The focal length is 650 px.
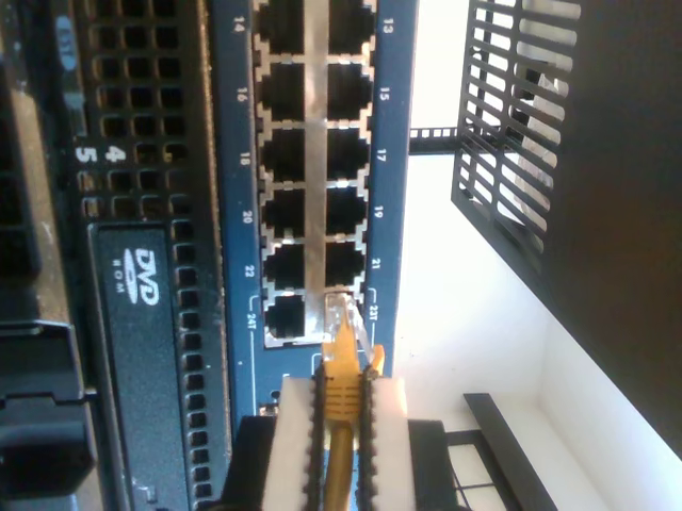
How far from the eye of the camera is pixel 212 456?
0.550 ft

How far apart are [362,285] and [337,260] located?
0.010 meters

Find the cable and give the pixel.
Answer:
(342, 399)

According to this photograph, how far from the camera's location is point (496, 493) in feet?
14.313

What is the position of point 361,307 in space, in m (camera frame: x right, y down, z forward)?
(0.003, 0.014, 0.171)

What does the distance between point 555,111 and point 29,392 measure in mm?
350

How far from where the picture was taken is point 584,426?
4.037m

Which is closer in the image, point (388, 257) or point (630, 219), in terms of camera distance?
point (388, 257)

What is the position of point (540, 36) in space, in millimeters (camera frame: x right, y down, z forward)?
(125, -141, 425)

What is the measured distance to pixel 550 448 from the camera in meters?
4.392

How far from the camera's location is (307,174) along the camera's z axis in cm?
15.2

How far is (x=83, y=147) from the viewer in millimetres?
129

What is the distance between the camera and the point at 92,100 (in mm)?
125

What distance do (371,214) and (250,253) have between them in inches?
1.22

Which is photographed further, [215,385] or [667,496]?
[667,496]

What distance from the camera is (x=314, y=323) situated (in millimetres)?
170

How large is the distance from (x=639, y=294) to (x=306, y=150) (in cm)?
24.4

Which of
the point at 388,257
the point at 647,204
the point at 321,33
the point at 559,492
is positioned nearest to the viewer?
the point at 321,33

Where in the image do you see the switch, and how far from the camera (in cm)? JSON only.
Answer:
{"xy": [240, 160], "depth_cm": 14.7}
